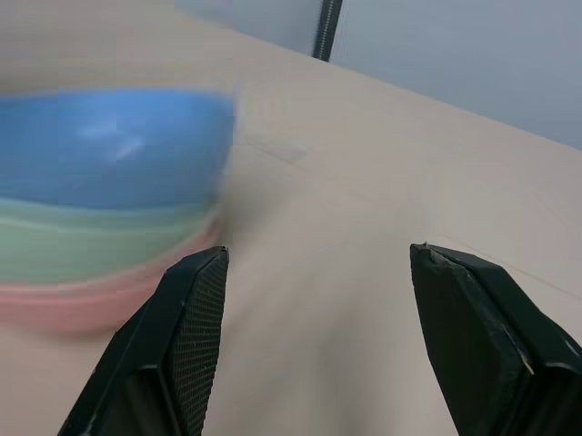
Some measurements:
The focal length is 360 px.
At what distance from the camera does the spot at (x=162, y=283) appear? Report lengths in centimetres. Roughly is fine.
7 cm
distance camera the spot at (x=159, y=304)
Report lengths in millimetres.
67 mm
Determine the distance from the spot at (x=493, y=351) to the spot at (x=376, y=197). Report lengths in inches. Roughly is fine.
12 in
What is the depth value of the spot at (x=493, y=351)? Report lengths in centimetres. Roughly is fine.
6 cm
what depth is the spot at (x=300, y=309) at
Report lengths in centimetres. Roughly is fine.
23 cm
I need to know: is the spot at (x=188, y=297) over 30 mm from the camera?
yes
